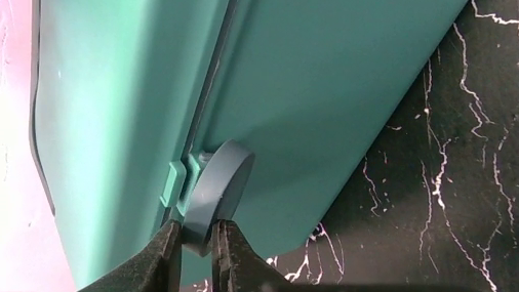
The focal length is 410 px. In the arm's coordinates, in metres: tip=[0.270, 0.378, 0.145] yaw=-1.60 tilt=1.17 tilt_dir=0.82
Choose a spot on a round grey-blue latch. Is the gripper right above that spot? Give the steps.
Round grey-blue latch: pixel (220, 189)
Where the gripper would land: (409, 187)
Offset right in the image ≈ 0.009 m, after correcting for the viewing angle (in raw pixels, the point is left of the landing spot)
Offset up in the image ≈ 0.016 m
Image right, in the arm's axes = (cos(yaw), sin(yaw)) = (cos(-1.60), sin(-1.60)) = (-0.029, -1.000)
Image up, in the arm's axes = (-sin(yaw), cos(yaw)) = (1.000, -0.029)
Move = offset right × image right + offset up × image up = 0.009 × (-0.029, -1.000) + 0.016 × (1.000, -0.029) = (0.016, -0.009) m
Goal = tip + move = (0.270, 0.378) + (0.016, -0.009) = (0.286, 0.369) m
Length of the move = √(0.016² + (-0.009)²) = 0.018 m
Lined up (within 0.02 m)? 0.018 < 0.02, so yes
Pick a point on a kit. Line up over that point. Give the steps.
Kit: pixel (127, 66)
Where the gripper would land: (409, 187)
Offset right in the image ≈ -0.001 m
Offset up in the image ≈ 0.057 m
Image right, in the arm's axes = (cos(yaw), sin(yaw)) = (cos(-1.60), sin(-1.60)) = (-0.029, -1.000)
Image up, in the arm's axes = (-sin(yaw), cos(yaw)) = (1.000, -0.029)
Move = offset right × image right + offset up × image up = -0.001 × (-0.029, -1.000) + 0.057 × (1.000, -0.029) = (0.057, -0.001) m
Goal = tip + move = (0.270, 0.378) + (0.057, -0.001) = (0.327, 0.377) m
Length of the move = √(0.057² + (-0.001)²) = 0.057 m
Lined up already (within 0.02 m)? 0.057 ≥ 0.02, so no
